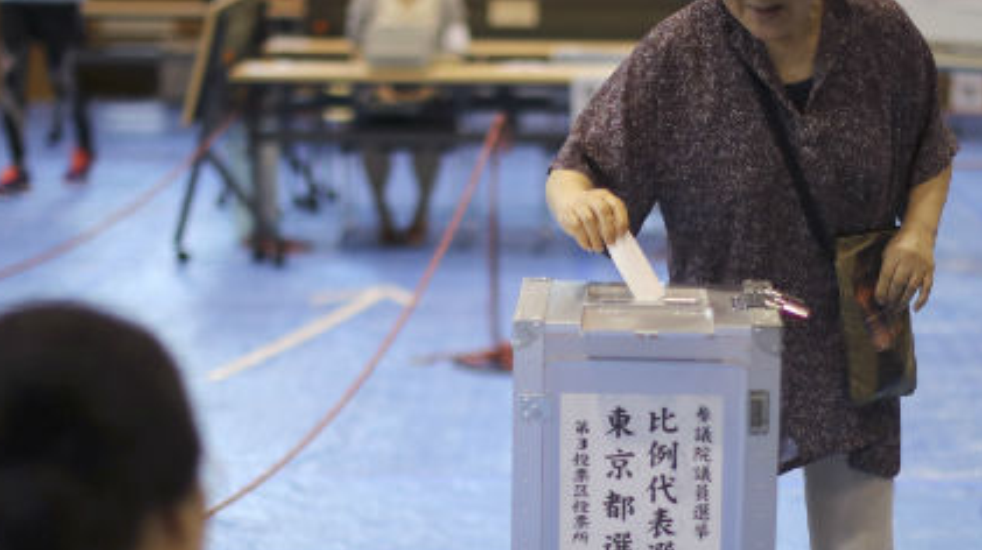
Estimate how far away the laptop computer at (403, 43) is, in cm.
785.5
